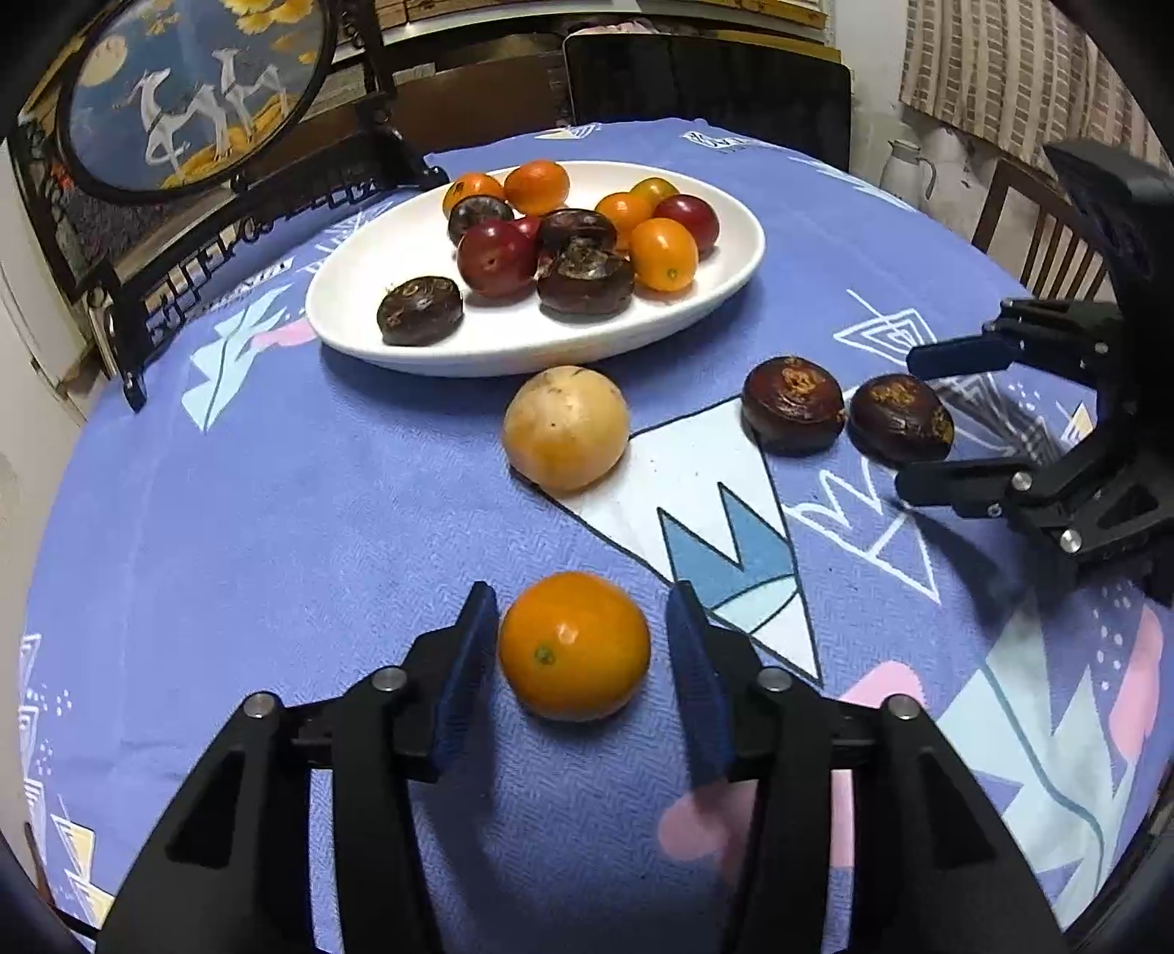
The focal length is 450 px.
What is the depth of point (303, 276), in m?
0.298
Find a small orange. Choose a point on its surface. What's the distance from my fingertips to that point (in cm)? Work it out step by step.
Where the fingertips would meet: at (579, 600), depth ≈ 13.1 cm
Small orange: at (574, 654), depth ≈ 8.9 cm
Forward = object depth - fingertip depth = 8.9 - 13.1 = -4.2 cm
Right of the fingertips ≈ -0.1 cm
Down from the fingertips ≈ 0.1 cm
Total distance = √(forward² + right² + down²) = √((-4.2)² + (-0.1)² + 0.1²) = 4.2 cm
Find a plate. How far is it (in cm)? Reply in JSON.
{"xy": [513, 352], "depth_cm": 14.3}
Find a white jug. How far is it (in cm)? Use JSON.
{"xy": [906, 166], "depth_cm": 79.0}
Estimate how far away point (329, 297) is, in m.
0.202
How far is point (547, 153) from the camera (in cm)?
42.5
